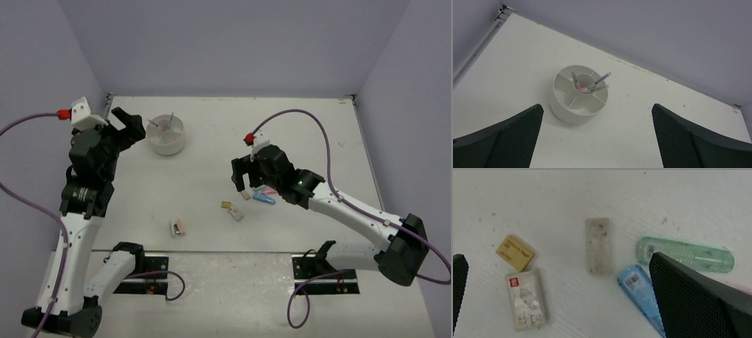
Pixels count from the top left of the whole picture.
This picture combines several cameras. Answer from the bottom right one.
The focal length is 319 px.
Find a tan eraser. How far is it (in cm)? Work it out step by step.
Location: (515, 252)
Opposite edges: (502, 240), (530, 264)
Apparent span = √((530 - 502)² + (264 - 240)²) = 37 px
Actual span ≈ 3.6 cm
Depth = focal length × actual span / apparent span = 319 × 3.6 / 37 = 31.0 cm
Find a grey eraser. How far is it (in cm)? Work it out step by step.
Location: (599, 246)
Opposite edges: (598, 217), (599, 275)
Apparent span = √((599 - 598)² + (275 - 217)²) = 58 px
Actual span ≈ 5.4 cm
Depth = focal length × actual span / apparent span = 319 × 5.4 / 58 = 29.7 cm
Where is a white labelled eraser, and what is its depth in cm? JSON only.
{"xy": [526, 300], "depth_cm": 30.1}
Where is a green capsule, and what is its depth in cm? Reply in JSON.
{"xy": [686, 255], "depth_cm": 28.8}
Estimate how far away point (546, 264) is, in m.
0.316
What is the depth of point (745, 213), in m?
0.294
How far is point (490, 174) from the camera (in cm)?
33.2
